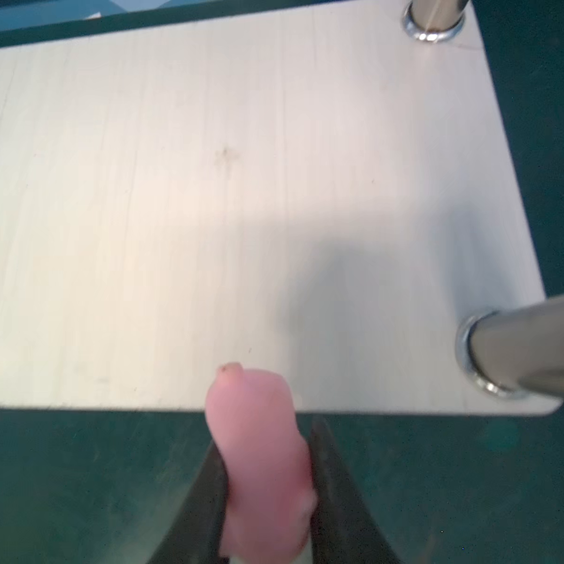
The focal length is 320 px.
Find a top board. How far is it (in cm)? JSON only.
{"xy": [97, 216], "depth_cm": 15.8}
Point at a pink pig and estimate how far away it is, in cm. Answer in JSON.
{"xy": [251, 418], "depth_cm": 8.3}
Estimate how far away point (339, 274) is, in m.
0.135
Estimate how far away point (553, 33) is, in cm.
22.5
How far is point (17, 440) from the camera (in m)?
0.197
